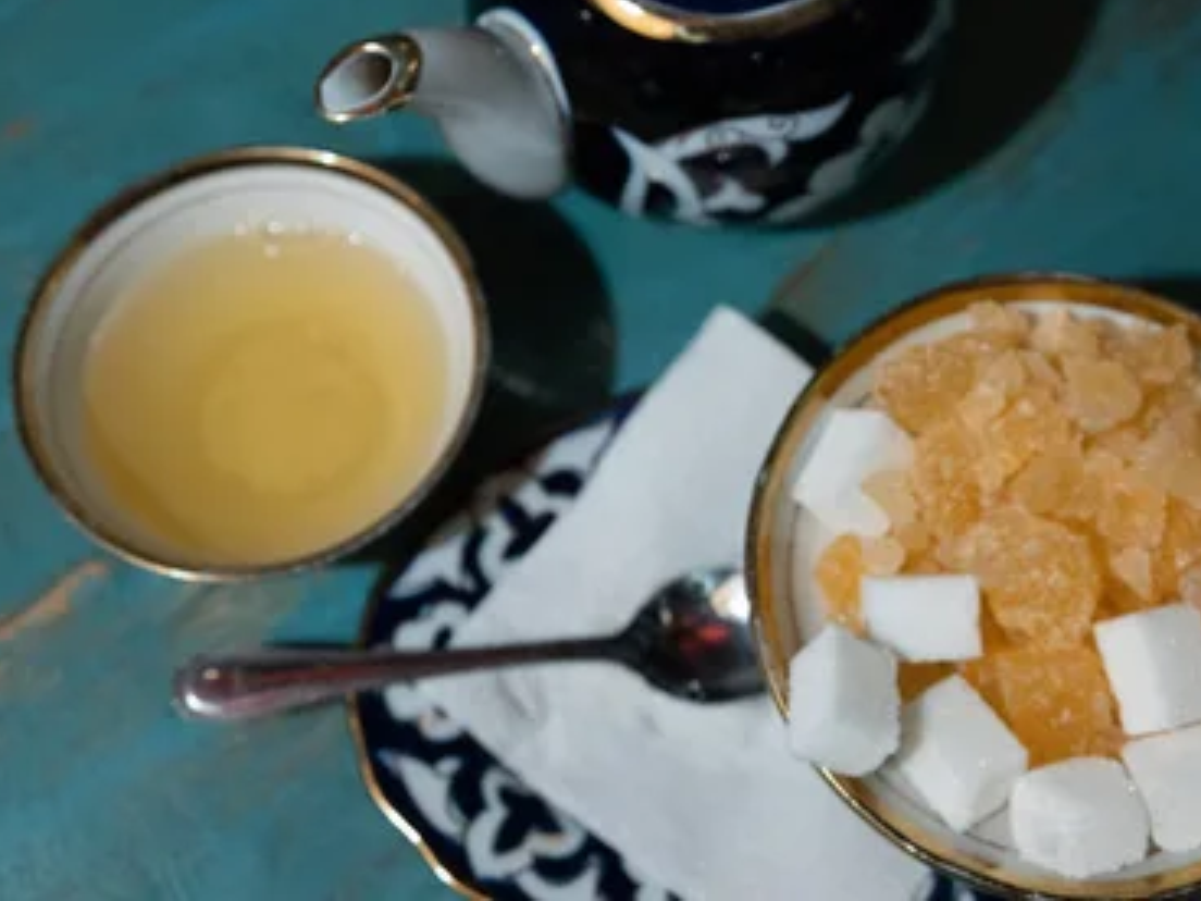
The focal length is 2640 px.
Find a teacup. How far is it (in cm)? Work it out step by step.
Pixel: (249, 363)
Edges: (31, 455), (471, 269)
Apparent span = √((471 - 31)² + (455 - 269)²) = 478 px
Real span ≈ 10.1 cm
Depth = focal length × real span / apparent span = 2640 × 10.1 / 478 = 55.8 cm
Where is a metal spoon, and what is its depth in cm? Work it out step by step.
Pixel: (657, 648)
Edges: (174, 687), (748, 634)
Apparent span = √((748 - 174)² + (687 - 634)²) = 576 px
Real span ≈ 11.7 cm
Depth = focal length × real span / apparent span = 2640 × 11.7 / 576 = 53.6 cm
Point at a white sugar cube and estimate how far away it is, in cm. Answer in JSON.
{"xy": [1196, 785], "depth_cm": 48.6}
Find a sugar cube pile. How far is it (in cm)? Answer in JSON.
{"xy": [1059, 602], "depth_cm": 50.2}
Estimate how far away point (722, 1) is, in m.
0.51
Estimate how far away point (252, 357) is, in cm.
56.9
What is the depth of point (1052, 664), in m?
0.51
